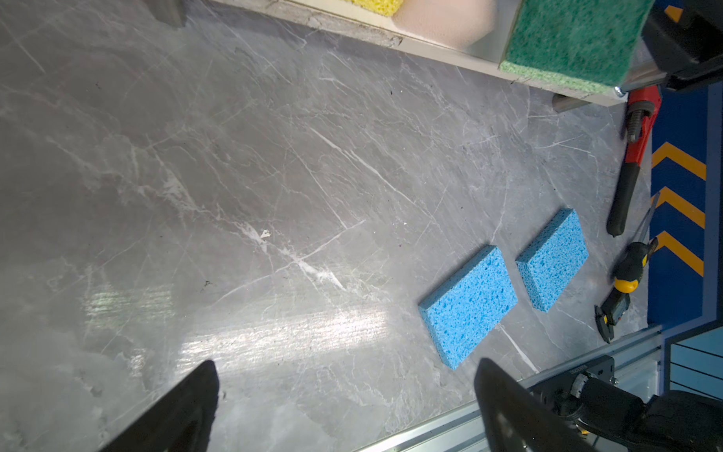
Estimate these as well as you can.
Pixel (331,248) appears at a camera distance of 23.2 cm.
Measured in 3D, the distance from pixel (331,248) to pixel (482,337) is 20.2 cm.
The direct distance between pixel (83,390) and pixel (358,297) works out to 19.7 cm.
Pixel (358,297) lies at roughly 24.6 cm from the camera.
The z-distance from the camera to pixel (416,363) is 28.0 cm.
